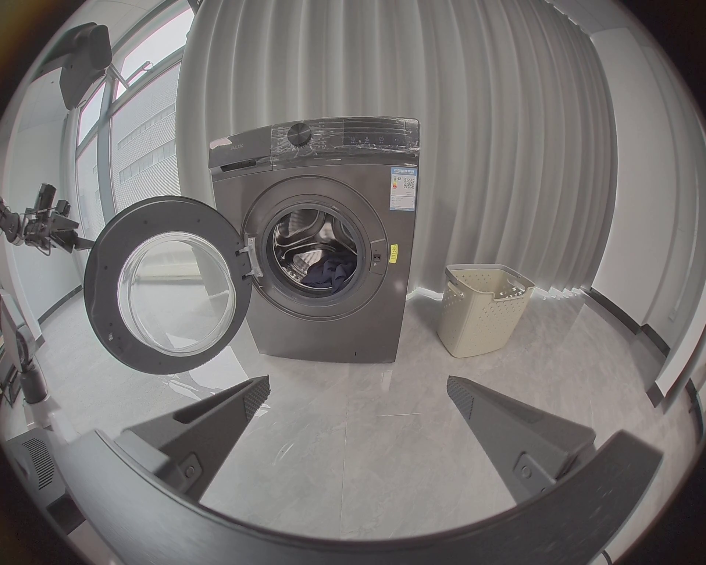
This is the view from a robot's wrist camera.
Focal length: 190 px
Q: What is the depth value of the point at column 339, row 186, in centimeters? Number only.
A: 45.5
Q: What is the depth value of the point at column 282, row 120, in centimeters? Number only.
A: 75.8
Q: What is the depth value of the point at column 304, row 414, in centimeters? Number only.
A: 55.7
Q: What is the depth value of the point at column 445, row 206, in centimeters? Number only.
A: 100.5
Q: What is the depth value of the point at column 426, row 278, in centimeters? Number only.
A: 123.9
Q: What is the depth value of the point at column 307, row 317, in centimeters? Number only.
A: 65.4
